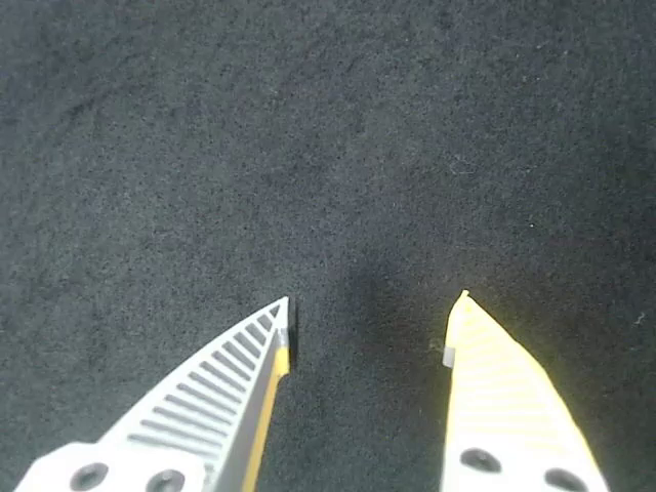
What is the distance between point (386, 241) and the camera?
0.523ft

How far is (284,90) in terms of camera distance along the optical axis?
160 millimetres

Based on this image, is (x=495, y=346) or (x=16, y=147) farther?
(x=16, y=147)

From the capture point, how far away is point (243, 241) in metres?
0.16

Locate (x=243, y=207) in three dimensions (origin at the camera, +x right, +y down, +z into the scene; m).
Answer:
(-0.026, -0.011, 0.162)

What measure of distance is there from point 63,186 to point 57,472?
12.1 centimetres

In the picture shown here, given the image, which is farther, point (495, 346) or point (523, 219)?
point (523, 219)

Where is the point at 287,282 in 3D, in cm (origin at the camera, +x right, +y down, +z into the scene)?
(-1.0, 1.5, 16.2)

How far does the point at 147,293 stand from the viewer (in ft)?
0.54

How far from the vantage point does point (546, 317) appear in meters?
0.16

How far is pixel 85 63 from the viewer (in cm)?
16.3

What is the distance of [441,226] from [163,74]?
0.357 feet

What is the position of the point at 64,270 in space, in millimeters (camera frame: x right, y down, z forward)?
(-90, 11, 167)

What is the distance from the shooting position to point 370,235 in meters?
0.16

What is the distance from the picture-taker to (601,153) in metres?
0.15

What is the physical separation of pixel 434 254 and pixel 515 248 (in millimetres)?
27

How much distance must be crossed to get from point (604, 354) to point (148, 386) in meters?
0.16

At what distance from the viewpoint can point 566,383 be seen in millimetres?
158

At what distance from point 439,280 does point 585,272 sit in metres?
0.05

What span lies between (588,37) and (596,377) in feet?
0.37
